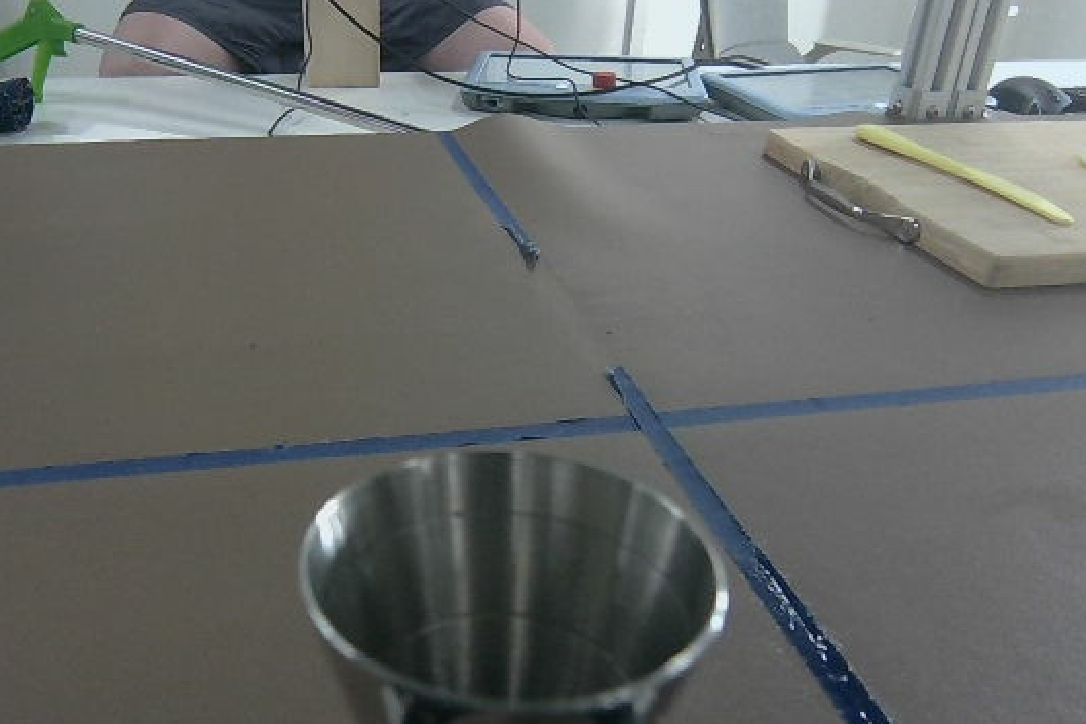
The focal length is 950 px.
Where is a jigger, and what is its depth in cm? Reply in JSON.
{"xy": [512, 606], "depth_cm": 18.8}
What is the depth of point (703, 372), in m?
0.390
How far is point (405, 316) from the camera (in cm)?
42.9
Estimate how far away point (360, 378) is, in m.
0.380
